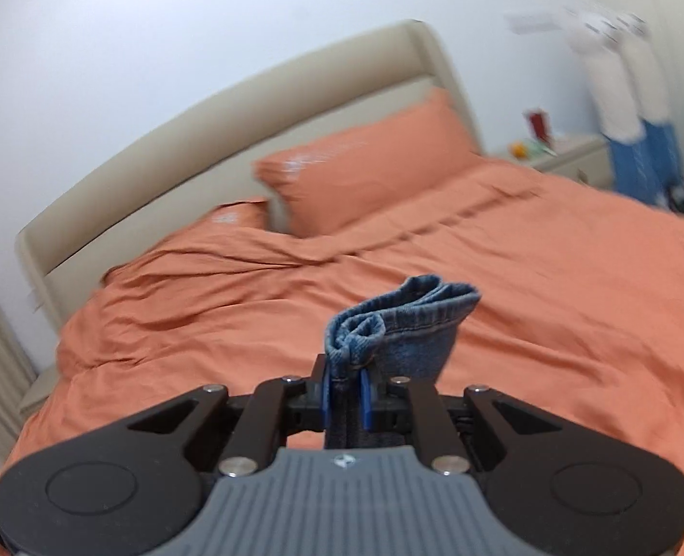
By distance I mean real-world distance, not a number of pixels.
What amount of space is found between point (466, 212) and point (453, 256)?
207mm

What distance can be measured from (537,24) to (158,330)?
5.975 feet

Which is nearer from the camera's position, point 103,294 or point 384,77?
point 103,294

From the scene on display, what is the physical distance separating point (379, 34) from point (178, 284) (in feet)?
3.359

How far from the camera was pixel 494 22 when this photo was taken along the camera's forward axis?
1.080 meters

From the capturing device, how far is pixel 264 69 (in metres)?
1.062

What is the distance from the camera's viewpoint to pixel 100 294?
0.956 metres

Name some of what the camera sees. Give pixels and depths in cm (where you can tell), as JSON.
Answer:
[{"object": "beige headboard", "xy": [234, 144], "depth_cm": 110.3}, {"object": "nightstand", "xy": [562, 151], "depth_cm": 104.4}, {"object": "pants", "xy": [398, 332]}]

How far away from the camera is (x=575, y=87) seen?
3.928 ft

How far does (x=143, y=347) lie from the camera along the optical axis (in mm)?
825

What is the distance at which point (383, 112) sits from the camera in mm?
1103

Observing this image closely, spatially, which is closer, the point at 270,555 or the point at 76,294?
the point at 270,555

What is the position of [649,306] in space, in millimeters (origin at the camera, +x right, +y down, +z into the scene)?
(364, 36, 313)

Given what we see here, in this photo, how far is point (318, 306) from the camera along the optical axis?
0.677 m

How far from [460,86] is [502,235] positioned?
2.669 feet

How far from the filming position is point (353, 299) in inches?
25.38

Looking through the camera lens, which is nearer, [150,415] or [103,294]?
[150,415]

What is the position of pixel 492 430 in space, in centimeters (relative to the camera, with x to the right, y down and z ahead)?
(3.2, 3.3, 6.8)
